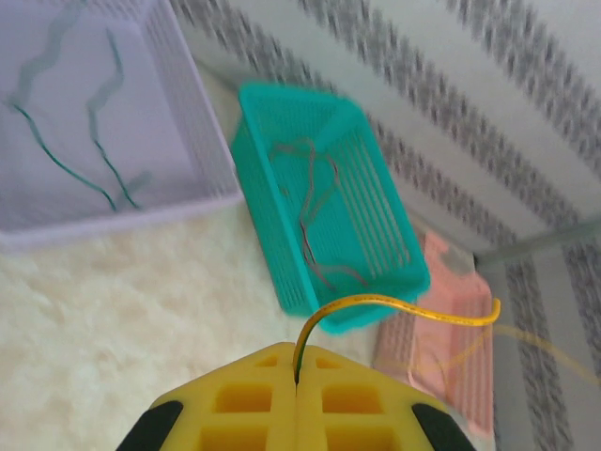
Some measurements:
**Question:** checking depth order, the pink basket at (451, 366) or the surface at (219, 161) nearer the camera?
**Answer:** The surface at (219, 161), by the look of it.

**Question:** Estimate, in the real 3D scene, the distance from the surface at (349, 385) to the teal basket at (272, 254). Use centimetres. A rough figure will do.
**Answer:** Around 44 cm.

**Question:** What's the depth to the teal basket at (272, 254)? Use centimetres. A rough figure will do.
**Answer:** Its depth is about 51 cm.

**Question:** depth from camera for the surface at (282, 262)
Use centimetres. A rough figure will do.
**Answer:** Close to 49 cm.

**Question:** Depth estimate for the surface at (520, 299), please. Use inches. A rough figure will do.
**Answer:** 34 in, roughly.

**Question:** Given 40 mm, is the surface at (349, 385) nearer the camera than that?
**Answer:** no

